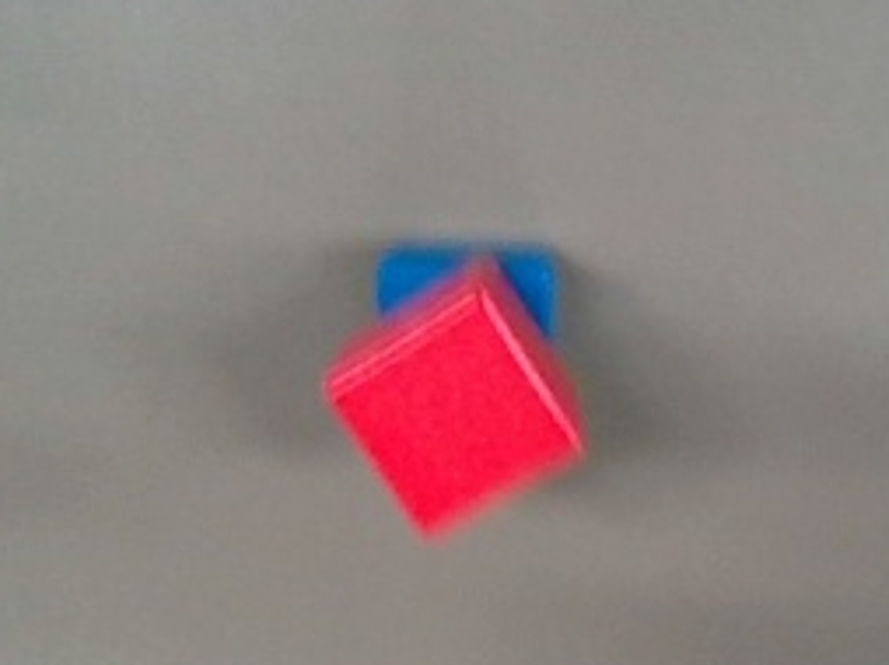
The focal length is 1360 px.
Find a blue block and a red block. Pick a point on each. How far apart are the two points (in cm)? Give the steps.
Blue block: pixel (414, 271), depth ≈ 38.4 cm
Red block: pixel (453, 393), depth ≈ 33.7 cm
Offset across the image ≈ 3.9 cm
Depth offset = 38.4 − 33.7 = 4.7 cm
Straight-line distance = √(offset across the image² + depth offset²) = √(3.9² + 4.7²) = 6.1 cm
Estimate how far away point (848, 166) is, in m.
0.417
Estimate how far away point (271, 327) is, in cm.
43.3
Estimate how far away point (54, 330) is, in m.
0.434
